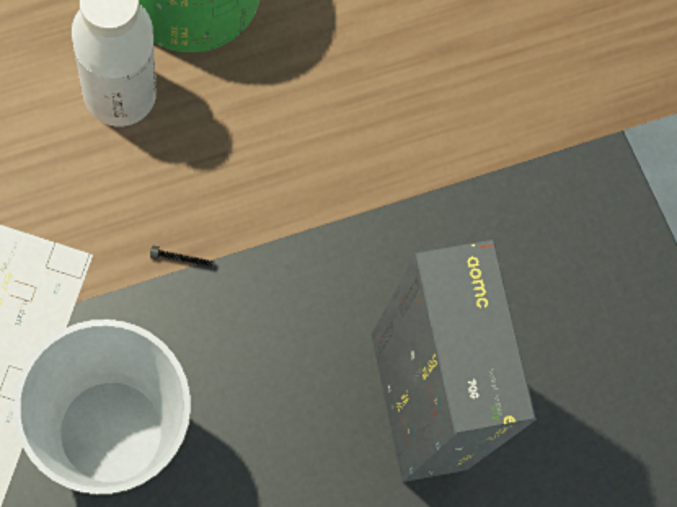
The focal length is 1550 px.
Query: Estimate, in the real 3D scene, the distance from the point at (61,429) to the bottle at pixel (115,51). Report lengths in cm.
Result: 21.4 cm.
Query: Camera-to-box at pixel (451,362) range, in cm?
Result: 71.2 cm.
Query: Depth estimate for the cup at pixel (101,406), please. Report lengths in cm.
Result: 87.1 cm.
